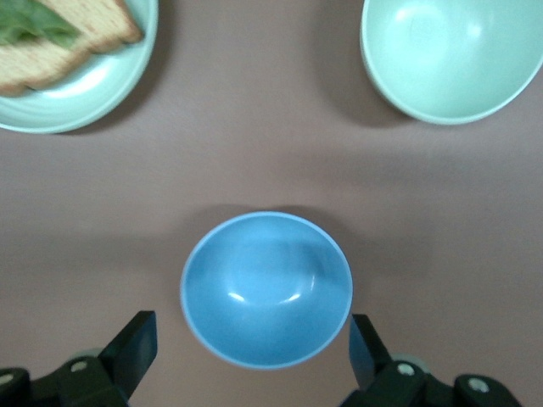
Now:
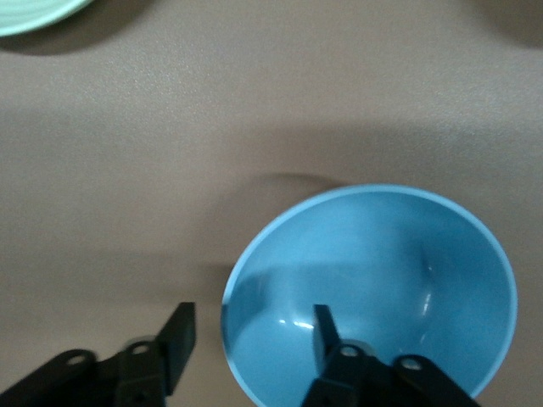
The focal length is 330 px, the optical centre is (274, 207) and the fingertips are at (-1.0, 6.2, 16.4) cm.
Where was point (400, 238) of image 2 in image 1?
[295, 244]
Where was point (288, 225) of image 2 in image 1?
[226, 231]
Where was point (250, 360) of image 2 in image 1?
[198, 312]
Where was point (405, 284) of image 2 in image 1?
[301, 273]
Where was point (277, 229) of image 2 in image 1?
[219, 232]
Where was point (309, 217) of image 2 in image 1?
[240, 227]
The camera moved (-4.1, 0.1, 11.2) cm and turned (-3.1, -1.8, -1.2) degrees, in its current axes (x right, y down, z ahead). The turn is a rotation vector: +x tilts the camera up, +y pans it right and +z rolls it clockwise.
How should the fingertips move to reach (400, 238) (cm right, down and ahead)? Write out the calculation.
In image 1: (295, 244)
Lens distortion: small
Without the rotation = (295, 244) rotated by (3.1, 1.8, 1.2) degrees = (305, 227)
Parallax in x = 305 − 400 = -95 px
Pixels from centre = 305 − 274 = 31 px
Depth = (focal length × move right − pixels from centre × move ahead) / parallax = (330 × (-4.1) − 31 × 11.2) / (-95) = (-1353 − 347.2) / (-95) = -1700.2 / (-95) = 17.9 cm
Right of the camera = (x − centre x) × depth / focal length = (400 − 274) × 17.9 / 330 = 6.8 cm
Down from the camera = (y − centre y) × depth / focal length = (238 − 207) × 17.9 / 330 = 1.7 cm
From the fingertips = (right, down, depth) − fingertips = (6.8, 1.7, 17.9) − (-1.0, 6.2, 16.4) = (7.8, -4.5, 1.5) cm
If I closed now, would that point be between the fingertips? no
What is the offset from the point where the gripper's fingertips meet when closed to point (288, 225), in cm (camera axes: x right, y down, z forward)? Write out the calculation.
In image 1: (226, 231)
Lens distortion: small
Without the rotation = (226, 231) rotated by (3.1, 1.8, 1.2) degrees = (236, 212)
Parallax in x = 236 − 288 = -52 px
Pixels from centre = 236 − 274 = -38 px
Depth = (focal length × move right − pixels from centre × move ahead) / parallax = (330 × (-4.1) − (-38) × 11.2) / (-52) = (-1353 − (-425.6)) / (-52) = -927.4 / (-52) = 17.8 cm
Right of the camera = (x − centre x) × depth / focal length = (288 − 274) × 17.8 / 330 = 0.8 cm
Down from the camera = (y − centre y) × depth / focal length = (225 − 207) × 17.8 / 330 = 1.0 cm
From the fingertips = (right, down, depth) − fingertips = (0.8, 1.0, 17.8) − (-1.0, 6.2, 16.4) = (1.8, -5.2, 1.4) cm
If I closed now, would that point be between the fingertips? no
